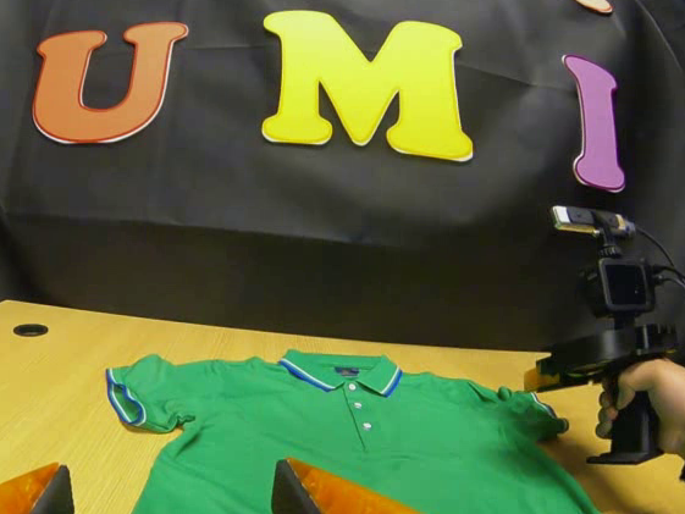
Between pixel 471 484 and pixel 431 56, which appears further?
pixel 431 56

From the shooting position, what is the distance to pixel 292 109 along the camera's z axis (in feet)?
1.771

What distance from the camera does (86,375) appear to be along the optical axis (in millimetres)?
340

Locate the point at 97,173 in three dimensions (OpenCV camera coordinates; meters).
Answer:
(-0.359, -0.157, 0.500)

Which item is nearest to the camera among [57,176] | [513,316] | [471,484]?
[471,484]

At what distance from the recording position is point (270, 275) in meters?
0.569

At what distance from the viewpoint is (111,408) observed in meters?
0.290

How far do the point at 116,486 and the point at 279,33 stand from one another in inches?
26.54

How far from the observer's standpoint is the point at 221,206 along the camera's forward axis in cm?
53.7

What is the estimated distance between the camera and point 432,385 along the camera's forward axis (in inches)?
17.81

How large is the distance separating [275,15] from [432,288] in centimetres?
54.0

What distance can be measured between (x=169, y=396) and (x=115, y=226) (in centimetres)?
33.9

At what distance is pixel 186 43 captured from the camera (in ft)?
1.654

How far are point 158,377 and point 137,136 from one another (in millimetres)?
406

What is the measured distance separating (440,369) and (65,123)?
2.351ft

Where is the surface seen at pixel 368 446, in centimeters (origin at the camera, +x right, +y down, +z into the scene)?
(3.5, 17.7, 30.2)

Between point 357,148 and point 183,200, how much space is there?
269mm

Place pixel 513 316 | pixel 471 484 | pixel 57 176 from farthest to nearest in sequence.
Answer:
pixel 513 316 > pixel 57 176 > pixel 471 484

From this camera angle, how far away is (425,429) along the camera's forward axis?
346mm

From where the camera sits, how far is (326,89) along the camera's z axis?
544 millimetres

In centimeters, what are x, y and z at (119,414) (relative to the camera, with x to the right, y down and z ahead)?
(-18.5, 15.7, 27.2)

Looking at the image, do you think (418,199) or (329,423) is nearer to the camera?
(329,423)

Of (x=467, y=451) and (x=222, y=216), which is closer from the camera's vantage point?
(x=467, y=451)
